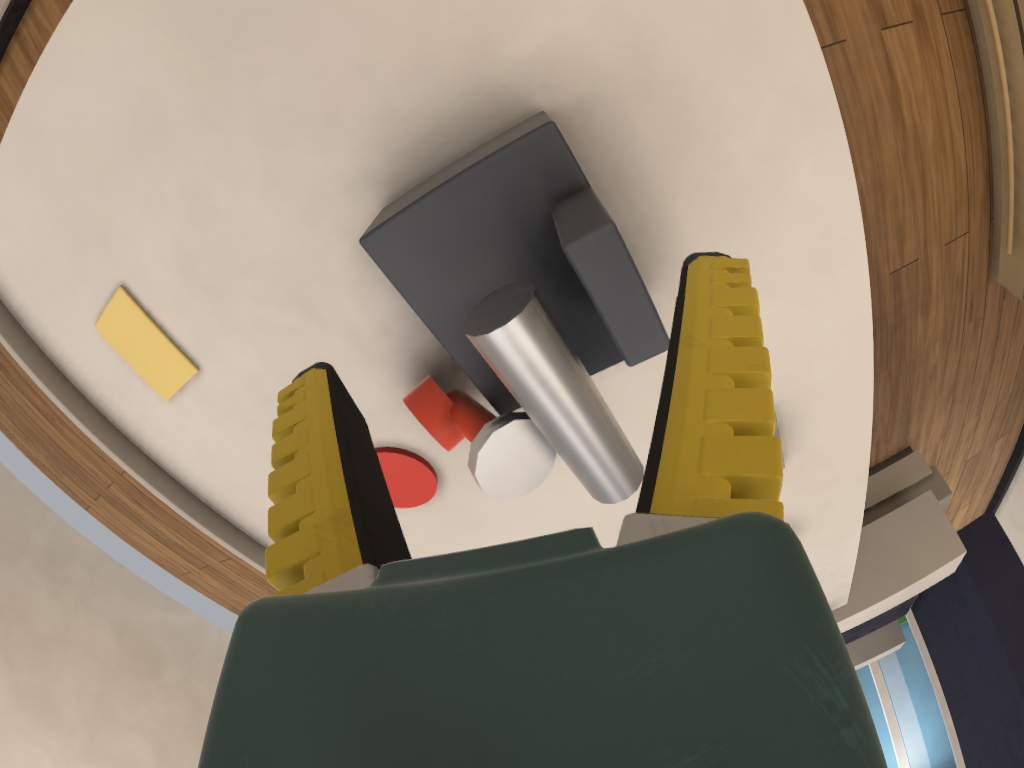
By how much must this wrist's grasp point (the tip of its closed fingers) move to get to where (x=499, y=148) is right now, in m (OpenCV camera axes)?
(-0.004, -0.084, 0.034)

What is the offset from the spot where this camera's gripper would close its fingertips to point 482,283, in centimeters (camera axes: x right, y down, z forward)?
(-1.3, -3.5, 7.1)

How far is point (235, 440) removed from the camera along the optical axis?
34.2 centimetres

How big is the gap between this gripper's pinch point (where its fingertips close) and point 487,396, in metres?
0.114

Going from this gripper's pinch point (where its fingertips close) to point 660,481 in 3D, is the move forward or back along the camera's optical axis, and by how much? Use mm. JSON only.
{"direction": "back", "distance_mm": 71}

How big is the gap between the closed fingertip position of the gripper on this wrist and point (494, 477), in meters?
0.095

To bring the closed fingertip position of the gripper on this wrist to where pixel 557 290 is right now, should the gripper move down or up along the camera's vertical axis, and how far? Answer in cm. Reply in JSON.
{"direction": "up", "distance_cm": 3.2}

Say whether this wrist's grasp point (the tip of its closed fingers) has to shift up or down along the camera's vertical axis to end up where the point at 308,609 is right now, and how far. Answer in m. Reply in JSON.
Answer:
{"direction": "down", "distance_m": 0.041}

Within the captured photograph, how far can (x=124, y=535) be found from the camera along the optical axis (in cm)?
210.9

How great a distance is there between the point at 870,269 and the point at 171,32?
64.82 inches

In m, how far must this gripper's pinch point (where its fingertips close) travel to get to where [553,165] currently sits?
0.088

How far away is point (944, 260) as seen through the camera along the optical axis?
1.095 meters

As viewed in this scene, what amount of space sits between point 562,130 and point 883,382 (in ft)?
6.147

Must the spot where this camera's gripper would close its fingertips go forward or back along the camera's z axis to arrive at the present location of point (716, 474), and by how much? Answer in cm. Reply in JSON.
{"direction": "back", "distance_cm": 7.6}

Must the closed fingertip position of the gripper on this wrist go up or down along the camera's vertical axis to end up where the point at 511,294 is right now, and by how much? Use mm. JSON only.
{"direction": "up", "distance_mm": 21}

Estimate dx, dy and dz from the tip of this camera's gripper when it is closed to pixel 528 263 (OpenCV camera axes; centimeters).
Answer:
(0.8, -4.2, 6.5)

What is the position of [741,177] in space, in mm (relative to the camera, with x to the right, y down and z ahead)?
(126, -114, 220)

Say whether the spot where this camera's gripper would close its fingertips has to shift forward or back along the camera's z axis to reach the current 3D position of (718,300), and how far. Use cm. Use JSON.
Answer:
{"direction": "back", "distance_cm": 4.2}

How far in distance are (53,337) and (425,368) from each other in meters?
0.347

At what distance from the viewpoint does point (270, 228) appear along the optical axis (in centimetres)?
23.5
